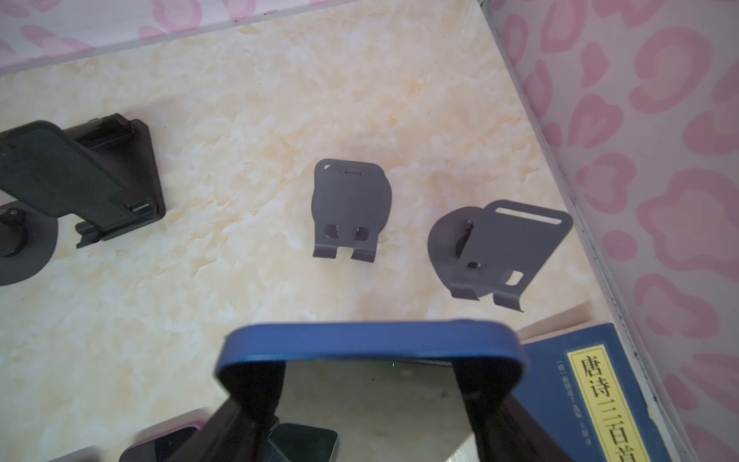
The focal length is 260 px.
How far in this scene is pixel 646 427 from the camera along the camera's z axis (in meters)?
0.208

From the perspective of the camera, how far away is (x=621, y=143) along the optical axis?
26.3 cm

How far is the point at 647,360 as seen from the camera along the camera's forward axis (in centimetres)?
28.4

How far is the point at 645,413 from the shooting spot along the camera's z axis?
0.685 feet

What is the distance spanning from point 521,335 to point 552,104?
0.273 meters

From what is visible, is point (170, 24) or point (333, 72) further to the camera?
point (170, 24)

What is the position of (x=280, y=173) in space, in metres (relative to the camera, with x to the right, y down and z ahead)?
(-0.094, -0.059, 0.279)

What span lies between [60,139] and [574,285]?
445mm

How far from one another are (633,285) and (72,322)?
1.885ft

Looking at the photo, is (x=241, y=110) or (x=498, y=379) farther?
(x=241, y=110)

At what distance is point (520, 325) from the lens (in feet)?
0.800

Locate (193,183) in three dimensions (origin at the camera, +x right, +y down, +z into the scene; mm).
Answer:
(-186, -48, 276)

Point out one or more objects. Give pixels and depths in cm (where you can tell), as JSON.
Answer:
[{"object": "grey stand", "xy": [499, 247], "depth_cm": 18.6}, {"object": "blue-cased phone", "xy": [372, 345]}]

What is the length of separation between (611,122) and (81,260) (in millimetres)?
555

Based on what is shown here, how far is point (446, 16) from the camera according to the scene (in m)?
0.328

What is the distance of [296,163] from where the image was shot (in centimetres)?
28.2

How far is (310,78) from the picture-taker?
30.7cm

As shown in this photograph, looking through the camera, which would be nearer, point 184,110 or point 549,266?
point 549,266
